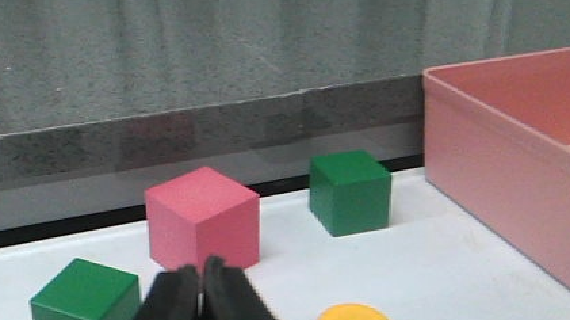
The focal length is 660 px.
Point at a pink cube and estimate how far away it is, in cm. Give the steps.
Pixel: (202, 214)
Endpoints: (148, 222), (257, 215)
Span in the image = √((257 - 148)² + (222 - 215)²) = 109 px
Physical span ≈ 8.1 cm
Depth = focal length × physical span / span in the image = 660 × 8.1 / 109 = 49.0 cm
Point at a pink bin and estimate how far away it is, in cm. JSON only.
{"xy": [527, 141], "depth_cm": 45.2}
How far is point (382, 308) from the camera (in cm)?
44.7
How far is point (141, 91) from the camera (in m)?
0.562
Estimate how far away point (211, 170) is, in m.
0.509
